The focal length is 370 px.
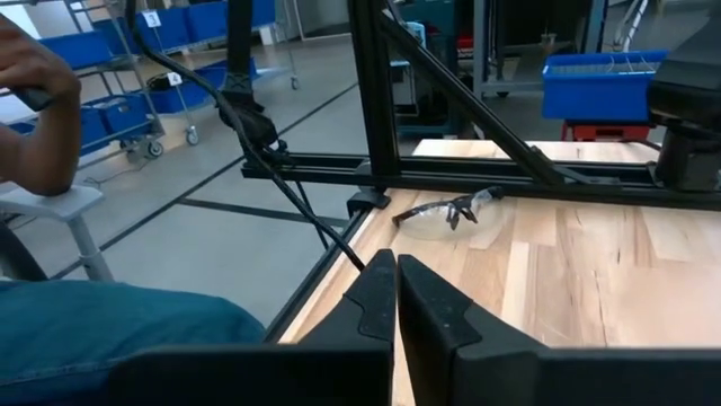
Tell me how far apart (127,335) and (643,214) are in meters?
0.733

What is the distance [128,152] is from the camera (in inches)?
124.56

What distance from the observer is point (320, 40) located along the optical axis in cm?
581.2

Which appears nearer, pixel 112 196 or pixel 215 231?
pixel 215 231

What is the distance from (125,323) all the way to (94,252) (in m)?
0.337

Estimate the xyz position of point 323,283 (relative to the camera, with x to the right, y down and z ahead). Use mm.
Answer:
(-41, 84, 390)

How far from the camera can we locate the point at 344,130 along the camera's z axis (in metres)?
2.942

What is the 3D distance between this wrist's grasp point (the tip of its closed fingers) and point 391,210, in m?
0.387

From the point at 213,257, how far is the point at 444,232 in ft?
5.189

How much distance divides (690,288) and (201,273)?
172.6 cm

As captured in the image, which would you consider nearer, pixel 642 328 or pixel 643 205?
pixel 642 328

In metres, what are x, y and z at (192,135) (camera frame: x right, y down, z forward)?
(-1.535, -0.626, 3.279)

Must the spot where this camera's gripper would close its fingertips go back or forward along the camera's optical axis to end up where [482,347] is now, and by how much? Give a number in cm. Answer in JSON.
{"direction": "back", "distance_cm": 5.3}

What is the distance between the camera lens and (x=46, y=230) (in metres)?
2.310

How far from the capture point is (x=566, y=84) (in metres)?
1.586

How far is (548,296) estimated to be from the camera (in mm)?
329

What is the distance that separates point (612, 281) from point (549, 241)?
7.2cm

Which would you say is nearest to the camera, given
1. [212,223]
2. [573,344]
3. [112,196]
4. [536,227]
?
[573,344]

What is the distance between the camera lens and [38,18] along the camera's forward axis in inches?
105.86

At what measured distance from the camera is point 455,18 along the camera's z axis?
2.041 meters

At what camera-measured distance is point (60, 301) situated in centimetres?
63.5

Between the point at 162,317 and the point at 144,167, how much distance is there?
2892 millimetres

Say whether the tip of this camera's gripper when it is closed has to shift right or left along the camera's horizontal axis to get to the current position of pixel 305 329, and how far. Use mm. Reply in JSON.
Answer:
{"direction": "left", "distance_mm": 63}

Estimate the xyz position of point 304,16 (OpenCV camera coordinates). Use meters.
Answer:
(-0.898, -2.958, 5.684)

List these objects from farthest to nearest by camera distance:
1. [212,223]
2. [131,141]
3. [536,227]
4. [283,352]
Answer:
1. [131,141]
2. [212,223]
3. [536,227]
4. [283,352]

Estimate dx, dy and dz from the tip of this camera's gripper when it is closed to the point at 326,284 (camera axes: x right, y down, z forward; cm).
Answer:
(-4.9, 6.6, 27.9)

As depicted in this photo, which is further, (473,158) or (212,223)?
(212,223)
